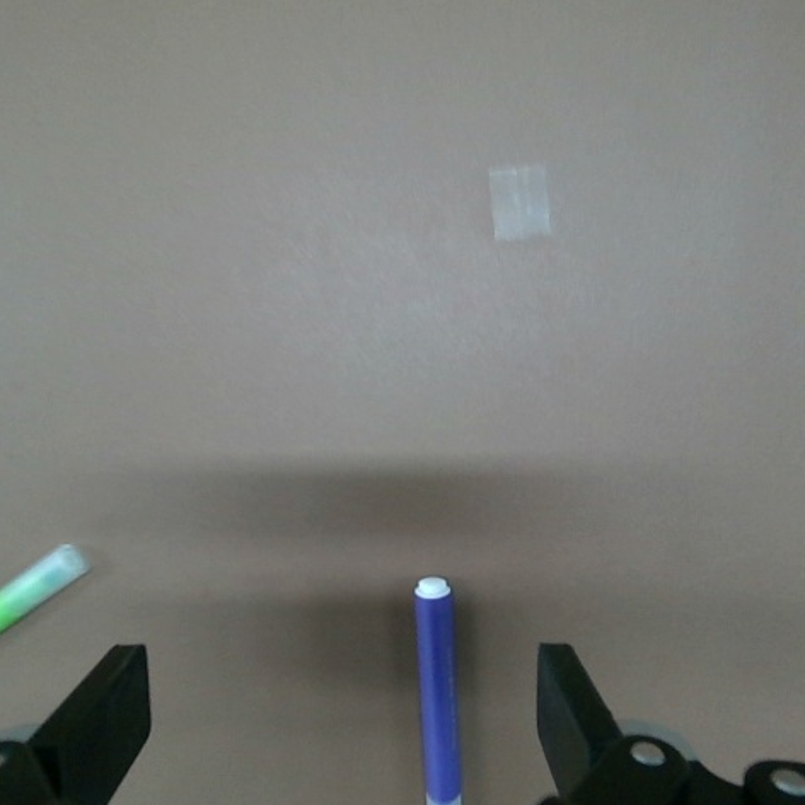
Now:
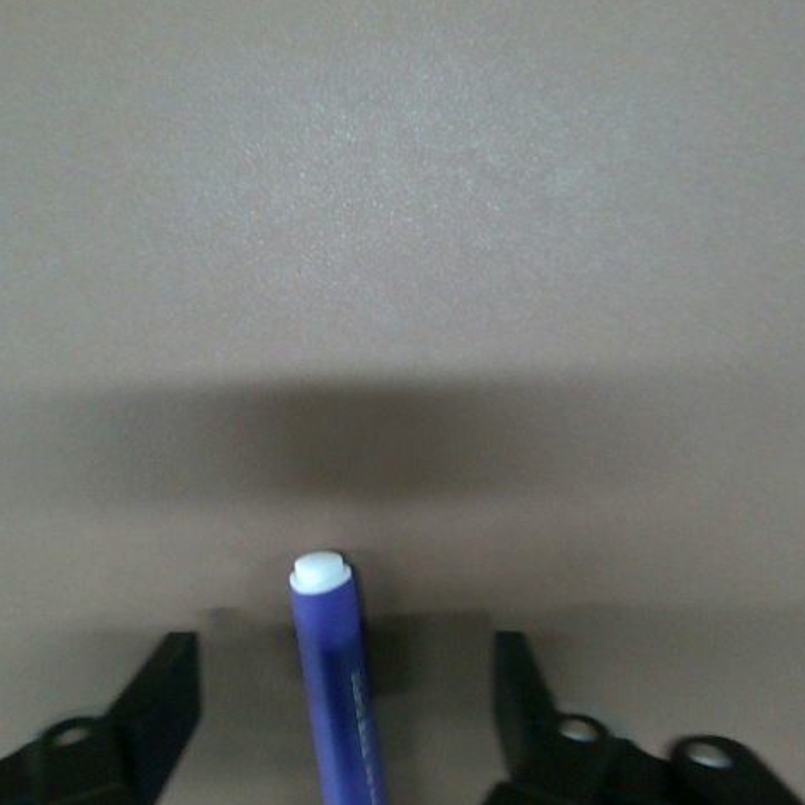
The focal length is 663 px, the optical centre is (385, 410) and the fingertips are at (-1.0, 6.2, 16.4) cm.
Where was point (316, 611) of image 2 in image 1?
[430, 609]
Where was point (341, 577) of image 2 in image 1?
[445, 591]
